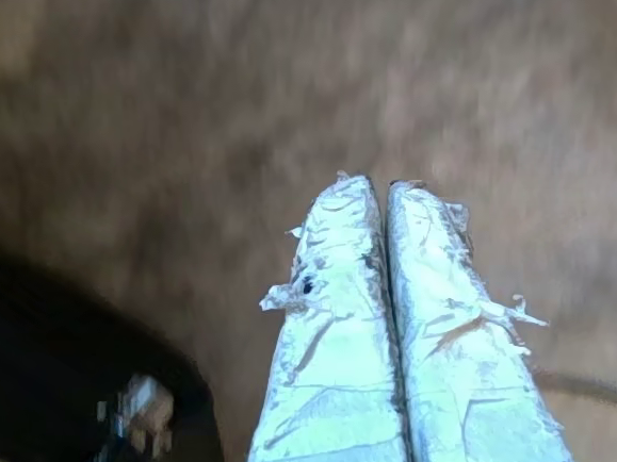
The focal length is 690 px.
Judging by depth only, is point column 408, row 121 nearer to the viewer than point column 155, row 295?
yes
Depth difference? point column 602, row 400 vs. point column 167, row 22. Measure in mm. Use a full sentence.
The depth of point column 602, row 400 exceeds that of point column 167, row 22 by 111 millimeters.
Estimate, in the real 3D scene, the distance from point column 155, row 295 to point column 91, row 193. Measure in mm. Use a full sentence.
The segment joining point column 155, row 295 and point column 91, row 193 has a length of 90 millimeters.
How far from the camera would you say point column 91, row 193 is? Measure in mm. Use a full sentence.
The camera's distance to point column 91, row 193 comes out to 485 millimeters.
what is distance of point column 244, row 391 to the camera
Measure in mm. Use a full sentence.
Point column 244, row 391 is at a depth of 557 millimeters.
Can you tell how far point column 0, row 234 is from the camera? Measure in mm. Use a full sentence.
The depth at point column 0, row 234 is 504 millimeters.
